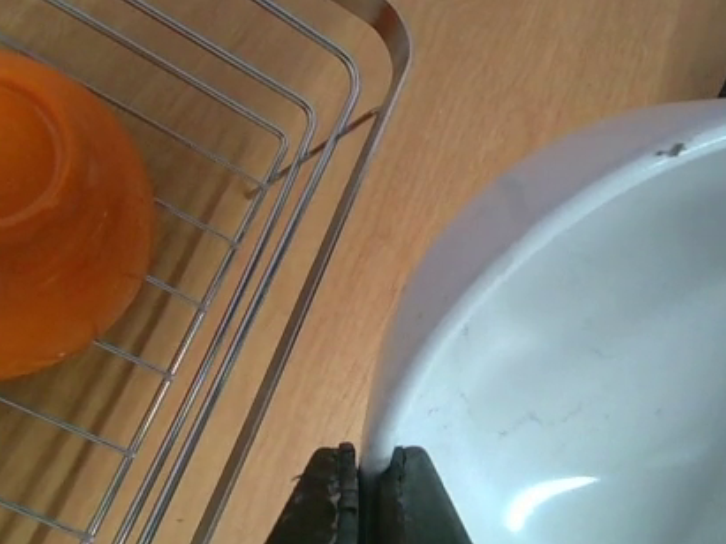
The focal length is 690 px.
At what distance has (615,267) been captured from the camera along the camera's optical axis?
0.419ft

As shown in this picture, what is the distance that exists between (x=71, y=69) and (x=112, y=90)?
0.019 meters

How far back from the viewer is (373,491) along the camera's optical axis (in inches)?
3.42

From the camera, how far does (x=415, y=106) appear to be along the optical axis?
0.380 meters

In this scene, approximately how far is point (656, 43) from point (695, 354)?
429 mm

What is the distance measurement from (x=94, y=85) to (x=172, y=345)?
0.122 meters

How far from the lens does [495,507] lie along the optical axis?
13.5 cm

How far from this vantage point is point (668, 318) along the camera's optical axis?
0.443ft

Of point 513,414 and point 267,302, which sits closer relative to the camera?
point 513,414

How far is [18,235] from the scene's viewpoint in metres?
0.200

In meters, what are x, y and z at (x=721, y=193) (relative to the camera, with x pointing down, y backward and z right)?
(-0.014, -0.118, 0.062)

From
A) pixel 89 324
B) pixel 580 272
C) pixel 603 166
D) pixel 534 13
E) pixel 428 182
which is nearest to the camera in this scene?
pixel 603 166

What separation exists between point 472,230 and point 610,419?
66mm

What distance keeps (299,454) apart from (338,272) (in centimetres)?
8.5

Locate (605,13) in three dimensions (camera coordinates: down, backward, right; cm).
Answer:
(-18.4, -48.0, 17.2)

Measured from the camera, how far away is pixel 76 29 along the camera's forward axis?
309mm

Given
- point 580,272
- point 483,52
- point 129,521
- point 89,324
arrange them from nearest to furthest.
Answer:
point 580,272
point 89,324
point 129,521
point 483,52

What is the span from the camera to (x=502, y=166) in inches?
15.48

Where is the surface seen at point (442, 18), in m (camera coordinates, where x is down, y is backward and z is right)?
(-0.153, -0.409, 0.048)

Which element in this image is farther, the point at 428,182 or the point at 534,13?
the point at 534,13

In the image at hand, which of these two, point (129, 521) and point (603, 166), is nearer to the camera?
point (603, 166)

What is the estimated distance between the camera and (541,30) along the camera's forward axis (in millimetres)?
445

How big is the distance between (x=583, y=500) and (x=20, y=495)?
0.661 feet
